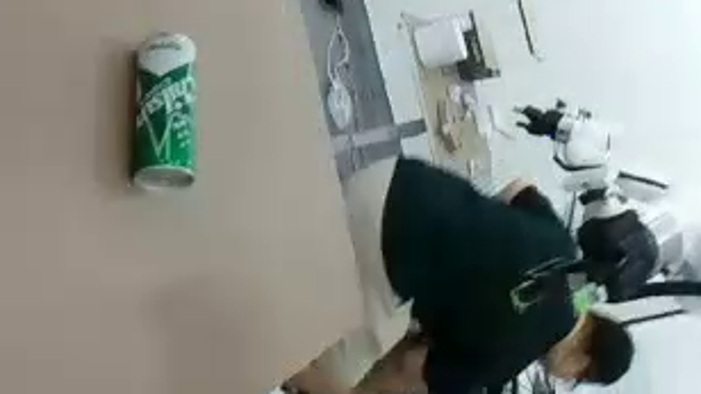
> Panning which way, right or left, would carry the green can at 162,151 out of view before it ever reaches the centre?
Options: right | left
right
> If the green can at 162,151 were pushed a little toward the right edge of the frame, would it get farther from the centre?
Options: yes | no
no
